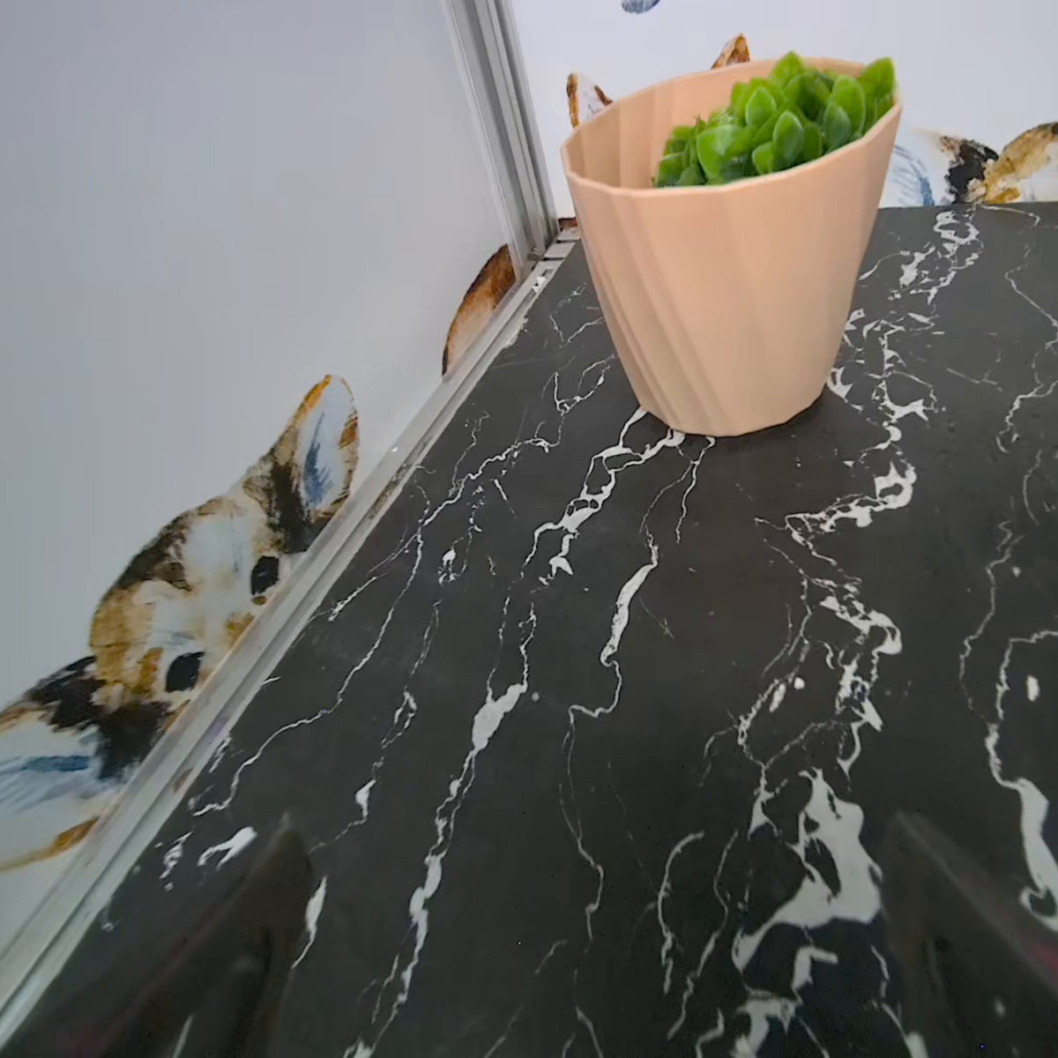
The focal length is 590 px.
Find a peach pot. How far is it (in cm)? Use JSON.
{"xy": [722, 270], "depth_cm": 21.8}
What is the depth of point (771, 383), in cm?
26.5
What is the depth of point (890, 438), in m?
0.280
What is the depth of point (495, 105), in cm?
45.5
